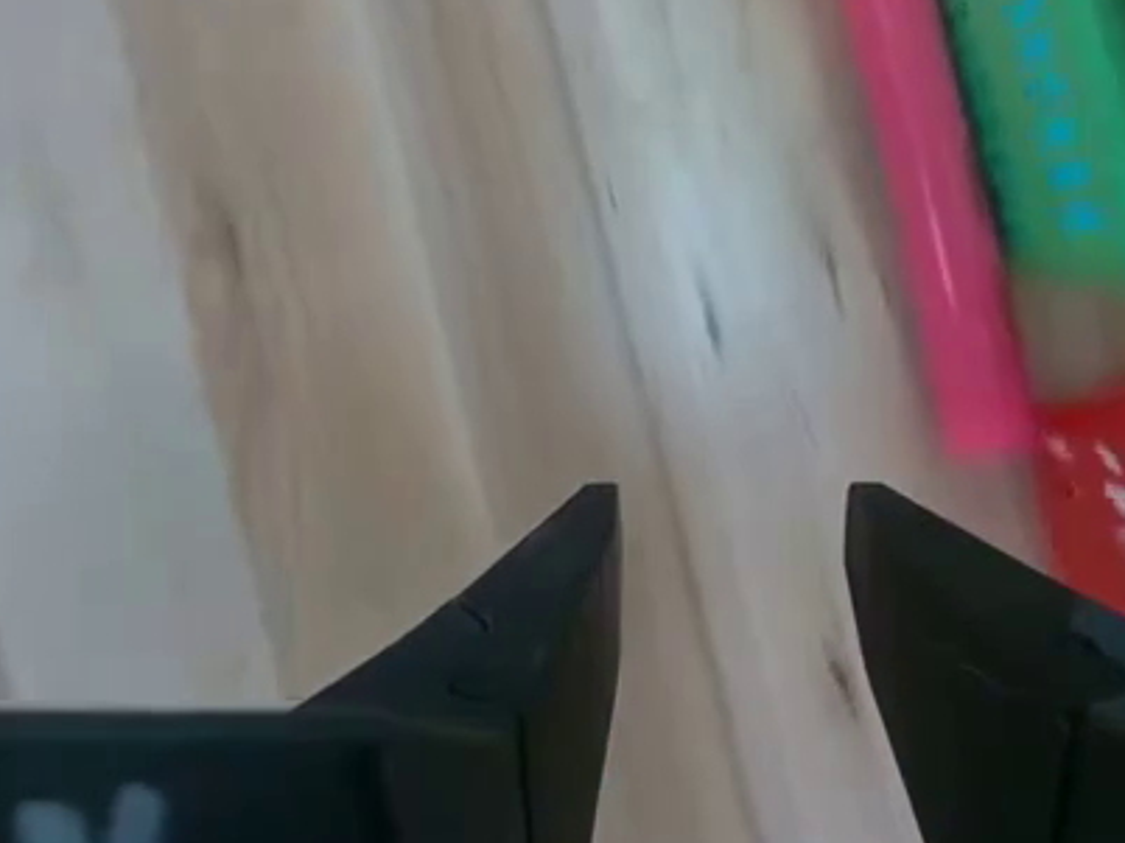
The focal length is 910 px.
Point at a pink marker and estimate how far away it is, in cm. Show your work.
Pixel: (952, 264)
Opposite edges: (882, 162), (969, 141)
Apparent size = √((969 − 882)² + (162 − 141)²) = 89 px
Real size ≈ 1.6 cm
Depth = focal length × real size ÷ apparent size = 910 × 1.6 ÷ 89 = 16.4 cm
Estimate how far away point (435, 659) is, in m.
0.065
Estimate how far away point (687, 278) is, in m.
0.178
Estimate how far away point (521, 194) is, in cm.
17.4
